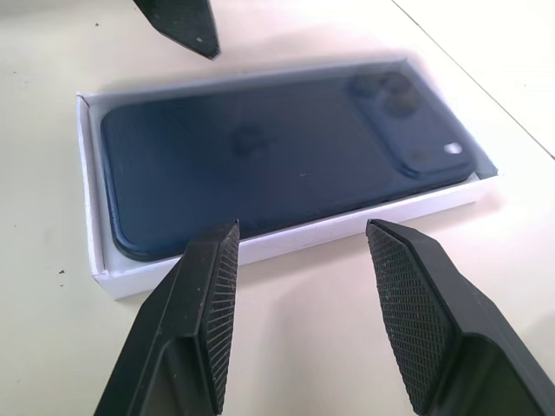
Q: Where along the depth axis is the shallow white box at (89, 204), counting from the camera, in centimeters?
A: ~13.5cm
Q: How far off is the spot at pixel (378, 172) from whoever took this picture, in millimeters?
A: ~163mm
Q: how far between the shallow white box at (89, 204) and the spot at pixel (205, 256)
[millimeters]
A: ~86mm
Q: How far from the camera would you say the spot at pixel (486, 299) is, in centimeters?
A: ~6.2cm
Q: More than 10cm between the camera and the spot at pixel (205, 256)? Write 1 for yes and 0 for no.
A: 0
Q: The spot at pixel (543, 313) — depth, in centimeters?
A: ~15.4cm
